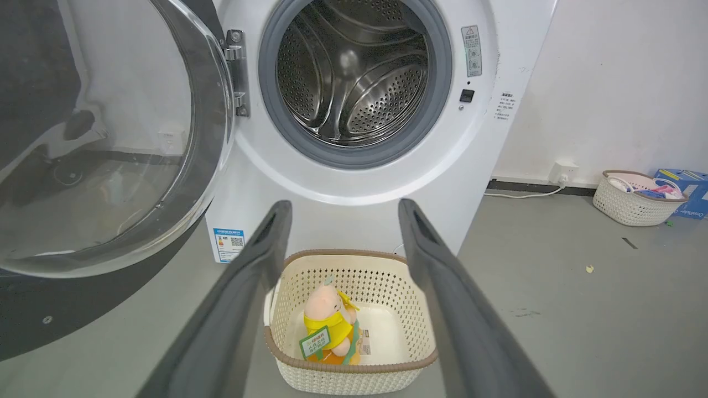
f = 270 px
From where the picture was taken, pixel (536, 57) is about 436 millimetres away.
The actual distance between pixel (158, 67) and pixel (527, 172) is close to 1339 millimetres.
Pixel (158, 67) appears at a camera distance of 288 millimetres.
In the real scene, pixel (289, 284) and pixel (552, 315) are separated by 670 millimetres, point to point.
